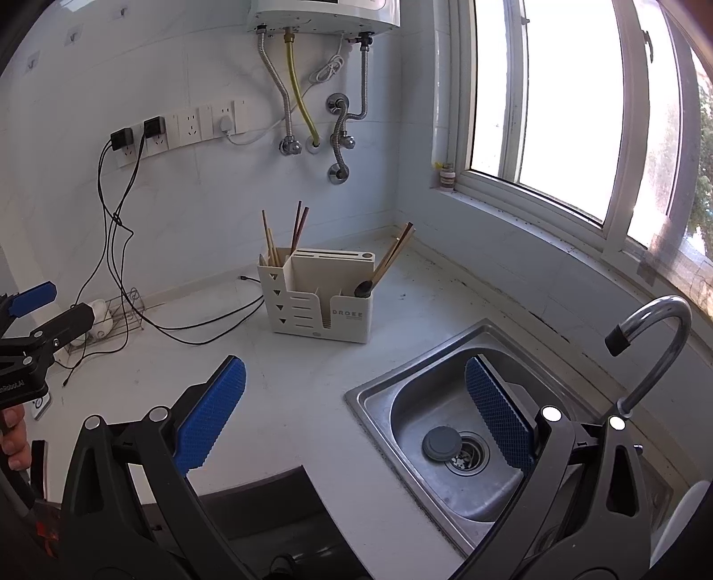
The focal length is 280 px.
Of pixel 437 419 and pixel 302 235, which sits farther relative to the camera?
pixel 302 235

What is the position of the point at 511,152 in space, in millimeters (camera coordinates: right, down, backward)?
(414, -339, -576)

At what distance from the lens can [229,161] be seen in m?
0.586

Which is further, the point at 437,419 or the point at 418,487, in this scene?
the point at 437,419

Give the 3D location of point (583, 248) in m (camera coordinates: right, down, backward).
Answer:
(0.499, -0.073, -0.438)

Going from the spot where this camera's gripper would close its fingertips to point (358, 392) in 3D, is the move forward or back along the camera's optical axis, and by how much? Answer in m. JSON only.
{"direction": "forward", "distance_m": 0.319}

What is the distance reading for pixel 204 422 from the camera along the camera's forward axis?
0.073 metres

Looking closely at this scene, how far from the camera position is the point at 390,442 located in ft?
1.239

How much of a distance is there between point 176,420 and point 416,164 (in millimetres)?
839

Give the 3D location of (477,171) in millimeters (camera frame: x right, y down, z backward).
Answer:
(351, -316, -683)

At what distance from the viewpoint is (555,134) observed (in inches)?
18.17

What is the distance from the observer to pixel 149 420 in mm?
60

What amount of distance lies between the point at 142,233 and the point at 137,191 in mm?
114

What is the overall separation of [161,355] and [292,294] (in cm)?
35.8

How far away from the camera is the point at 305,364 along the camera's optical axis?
1.659ft

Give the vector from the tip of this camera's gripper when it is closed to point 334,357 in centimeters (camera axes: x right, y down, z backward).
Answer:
(-3.9, 11.0, -39.2)

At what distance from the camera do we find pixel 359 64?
23.23 inches

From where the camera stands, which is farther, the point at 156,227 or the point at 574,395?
the point at 156,227

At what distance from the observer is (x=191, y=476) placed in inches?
11.52

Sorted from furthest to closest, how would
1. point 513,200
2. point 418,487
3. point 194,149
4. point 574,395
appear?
point 513,200 → point 194,149 → point 574,395 → point 418,487

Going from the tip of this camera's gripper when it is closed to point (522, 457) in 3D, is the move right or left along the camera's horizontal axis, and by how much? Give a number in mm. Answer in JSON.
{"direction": "right", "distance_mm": 51}

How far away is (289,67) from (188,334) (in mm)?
677

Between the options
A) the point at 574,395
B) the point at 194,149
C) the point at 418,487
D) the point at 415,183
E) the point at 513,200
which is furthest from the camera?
the point at 415,183

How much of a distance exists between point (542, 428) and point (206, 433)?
111mm

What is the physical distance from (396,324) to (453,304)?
6.58 inches

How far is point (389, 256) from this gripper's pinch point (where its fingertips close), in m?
0.349

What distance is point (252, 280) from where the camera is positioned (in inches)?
29.14
